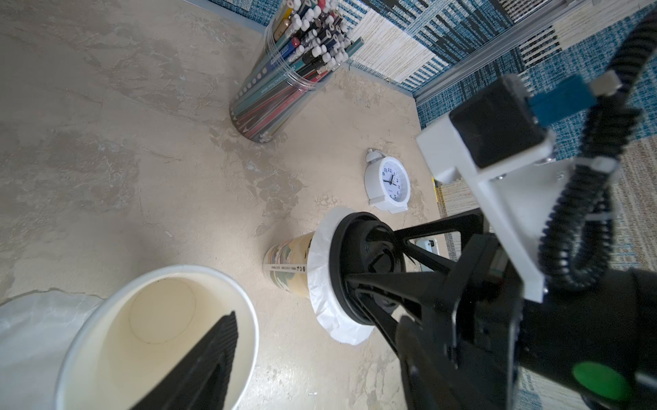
Q1. Whether the beige cup at (286,257) is to the gripper's right.
a) No
b) Yes
A1. a)

Q2. how much further forward from the gripper tips to the beige cup at (286,257)
a) 0.083 m
b) 0.151 m
c) 0.277 m
A2. b)

Q3. The gripper tips — how far from the clock at (386,177)?
a) 0.715 m
b) 0.166 m
c) 0.270 m
d) 0.439 m
A3. d)

